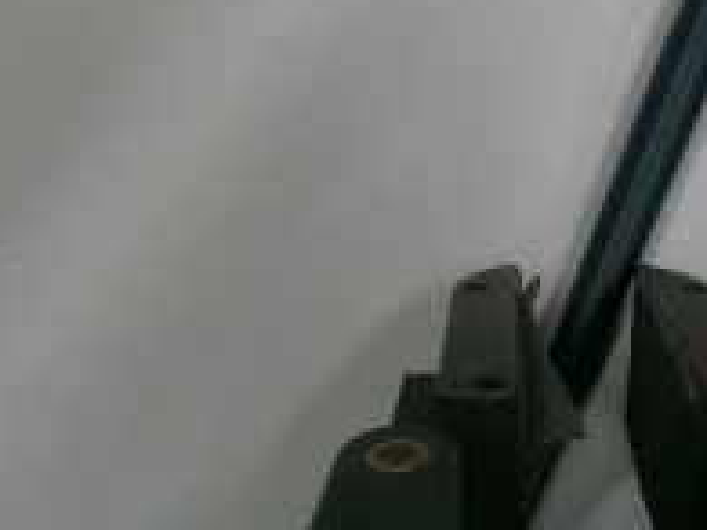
Is pixel <650, 324> nearer the camera than pixel <121, 132> is?
Answer: Yes.
Is pixel <41, 397> more distant from the camera than 200 mm?
Answer: No.
What distance is pixel <88, 408> from the camera at?
Answer: 114 mm.
What's the length of the vector from pixel <465, 78> to pixel <88, 408>?
Answer: 68 mm.
What's the distance from my viewpoint to pixel <465, 78>?
Answer: 107 mm.
how far is pixel <650, 324> from pixel <650, 23> in real life
Answer: 46 mm.
What is the depth value of pixel <650, 23>?
Answer: 104 mm.
Quick check: how far is pixel <121, 132> from pixel <59, 208>?
Answer: 13 mm.
